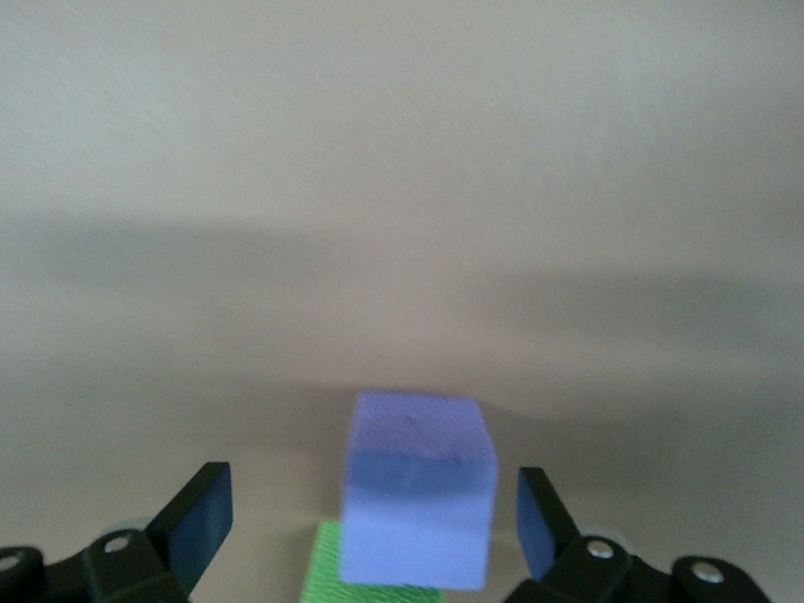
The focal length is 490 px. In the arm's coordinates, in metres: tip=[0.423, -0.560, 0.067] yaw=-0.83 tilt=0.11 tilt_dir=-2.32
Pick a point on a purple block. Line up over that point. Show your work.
Purple block: pixel (415, 503)
Going straight down, the gripper lands at: (378, 459)
Offset right in the picture ≈ 0.014 m
Offset up in the picture ≈ -0.018 m
Picture right, in the arm's axes = (cos(yaw), sin(yaw)) = (cos(-0.83), sin(-0.83)) = (0.675, -0.738)
Picture up, in the arm's axes = (-sin(yaw), cos(yaw)) = (0.738, 0.675)
Move = offset right × picture right + offset up × picture up = 0.014 × (0.675, -0.738) + (-0.018) × (0.738, 0.675) = (-0.004, -0.022) m
New position = tip + move = (0.423, -0.560) + (-0.004, -0.022) = (0.419, -0.582) m
Length of the move = √((-0.004)² + (-0.022)²) = 0.022 m
Lined up already (within 0.02 m)? 0.022 ≥ 0.02, so no
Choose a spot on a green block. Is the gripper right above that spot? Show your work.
Green block: pixel (328, 573)
Going straight down, the gripper lands at: (378, 459)
Offset right in the picture ≈ -0.028 m
Offset up in the picture ≈ -0.078 m
Picture right, in the arm's axes = (cos(yaw), sin(yaw)) = (cos(-0.83), sin(-0.83)) = (0.675, -0.738)
Picture up, in the arm's axes = (-sin(yaw), cos(yaw)) = (0.738, 0.675)
Move = offset right × picture right + offset up × picture up = -0.028 × (0.675, -0.738) + (-0.078) × (0.738, 0.675) = (-0.076, -0.032) m
New position = tip + move = (0.423, -0.560) + (-0.076, -0.032) = (0.347, -0.592) m
Length of the move = √((-0.076)² + (-0.032)²) = 0.082 m
Lined up (within 0.02 m)? 0.082 ≥ 0.02, so no
